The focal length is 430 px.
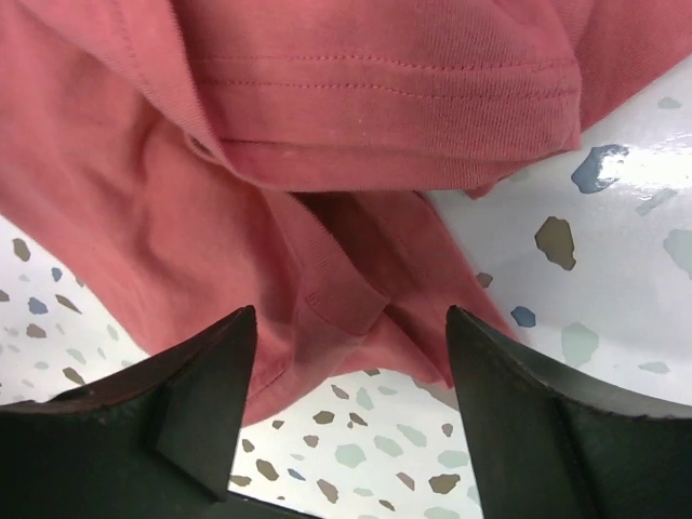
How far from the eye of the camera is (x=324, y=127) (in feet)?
0.35

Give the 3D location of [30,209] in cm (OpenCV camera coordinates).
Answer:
(-14.0, -2.5, 18.1)

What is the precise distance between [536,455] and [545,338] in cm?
8.8

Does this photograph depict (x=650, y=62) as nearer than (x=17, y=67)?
Yes

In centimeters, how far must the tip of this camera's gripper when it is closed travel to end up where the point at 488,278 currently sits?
5.1

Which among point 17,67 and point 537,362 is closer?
point 537,362

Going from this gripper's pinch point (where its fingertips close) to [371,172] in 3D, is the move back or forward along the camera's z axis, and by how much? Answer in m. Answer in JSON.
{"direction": "back", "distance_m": 0.038}

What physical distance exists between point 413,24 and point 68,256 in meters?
0.19

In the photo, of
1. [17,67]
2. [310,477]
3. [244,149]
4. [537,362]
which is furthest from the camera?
[310,477]

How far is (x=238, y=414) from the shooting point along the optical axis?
0.12m

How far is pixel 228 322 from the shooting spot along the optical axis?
12.4 cm

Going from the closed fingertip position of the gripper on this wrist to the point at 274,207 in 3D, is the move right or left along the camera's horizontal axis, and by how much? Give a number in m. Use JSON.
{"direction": "left", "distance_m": 0.025}

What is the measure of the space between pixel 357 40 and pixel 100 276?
16.2 centimetres

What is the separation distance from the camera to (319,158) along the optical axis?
0.368 feet

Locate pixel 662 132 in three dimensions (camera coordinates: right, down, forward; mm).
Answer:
(83, -36, 113)

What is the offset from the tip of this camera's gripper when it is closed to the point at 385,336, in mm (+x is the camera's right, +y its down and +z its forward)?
(13, 9, 14)

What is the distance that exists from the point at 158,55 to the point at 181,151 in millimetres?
40

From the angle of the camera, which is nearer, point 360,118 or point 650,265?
point 360,118

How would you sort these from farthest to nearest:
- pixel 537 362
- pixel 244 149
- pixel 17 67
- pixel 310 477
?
1. pixel 310 477
2. pixel 17 67
3. pixel 244 149
4. pixel 537 362

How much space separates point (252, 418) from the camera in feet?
0.59

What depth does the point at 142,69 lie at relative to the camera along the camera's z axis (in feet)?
0.34

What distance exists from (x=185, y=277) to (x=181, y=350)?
0.07 meters

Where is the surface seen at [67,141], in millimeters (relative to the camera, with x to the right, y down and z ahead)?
(-91, -40, 133)

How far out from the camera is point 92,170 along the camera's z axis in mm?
140

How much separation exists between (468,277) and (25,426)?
129 millimetres

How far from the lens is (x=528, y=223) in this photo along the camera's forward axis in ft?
0.45

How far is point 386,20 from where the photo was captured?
87 millimetres
